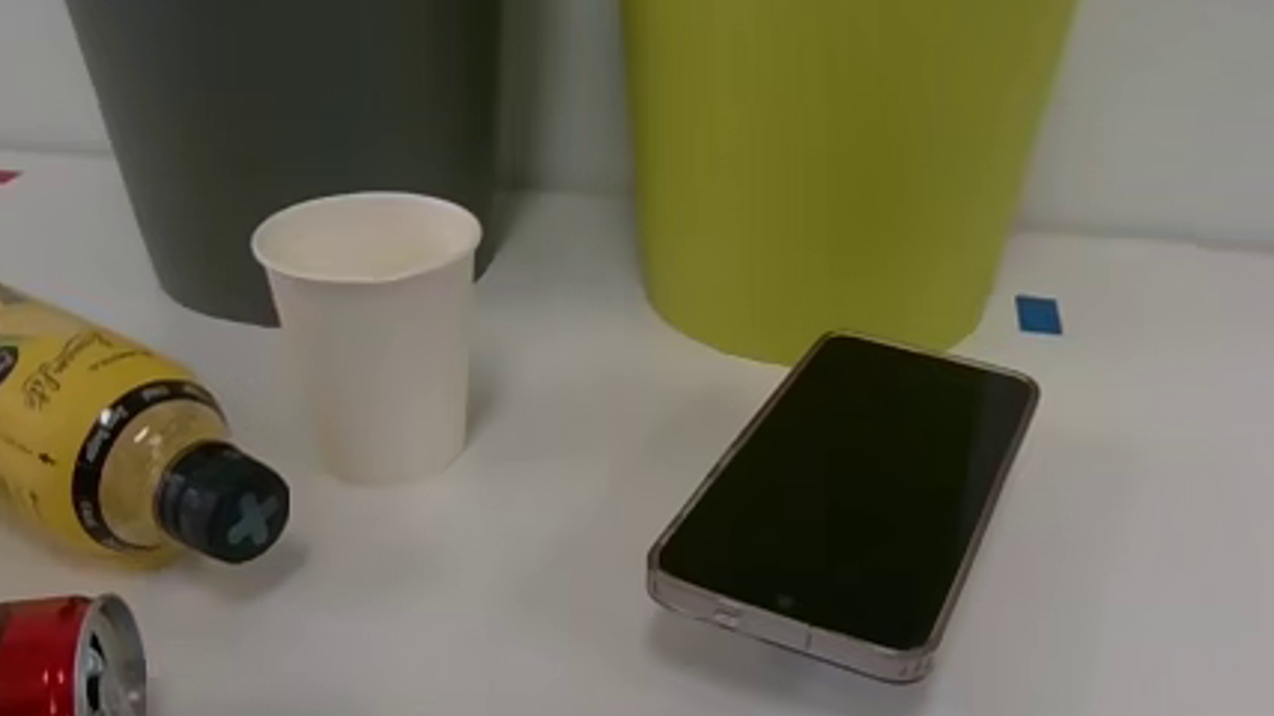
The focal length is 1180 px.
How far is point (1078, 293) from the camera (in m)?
0.553
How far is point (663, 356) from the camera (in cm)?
49.0
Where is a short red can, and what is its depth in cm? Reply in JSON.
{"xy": [40, 708], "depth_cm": 25.5}
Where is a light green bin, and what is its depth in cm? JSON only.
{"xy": [854, 7], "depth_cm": 39.3}
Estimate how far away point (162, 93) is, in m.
0.445
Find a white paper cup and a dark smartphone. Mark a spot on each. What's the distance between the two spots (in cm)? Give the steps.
White paper cup: pixel (374, 332), depth ≈ 36.1 cm
Dark smartphone: pixel (854, 505), depth ≈ 33.6 cm
Difference in the image plane ≈ 15.3 cm
Depth difference = 36.1 − 33.6 = 2.5 cm
Total distance = √(difference in the image plane² + depth difference²) = √(15.3² + 2.5²) = 15.5 cm
